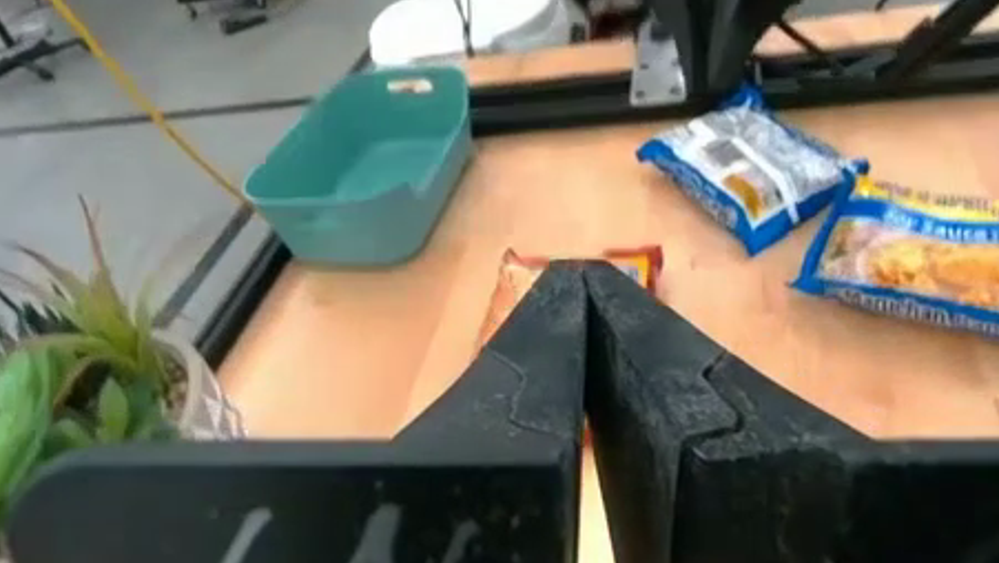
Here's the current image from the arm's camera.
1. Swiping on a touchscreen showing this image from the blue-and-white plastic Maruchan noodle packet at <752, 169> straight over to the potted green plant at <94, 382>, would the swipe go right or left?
left
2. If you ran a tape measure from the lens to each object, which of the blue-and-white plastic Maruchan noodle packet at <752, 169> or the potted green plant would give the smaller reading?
the potted green plant
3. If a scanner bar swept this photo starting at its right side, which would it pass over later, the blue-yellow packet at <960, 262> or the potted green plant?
the potted green plant
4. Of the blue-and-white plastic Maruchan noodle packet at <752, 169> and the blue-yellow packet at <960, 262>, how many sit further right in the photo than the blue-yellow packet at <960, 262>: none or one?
none
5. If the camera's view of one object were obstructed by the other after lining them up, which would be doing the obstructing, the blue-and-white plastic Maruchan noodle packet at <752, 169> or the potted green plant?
the potted green plant
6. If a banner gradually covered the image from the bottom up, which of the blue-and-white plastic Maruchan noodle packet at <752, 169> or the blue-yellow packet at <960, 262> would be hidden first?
the blue-yellow packet
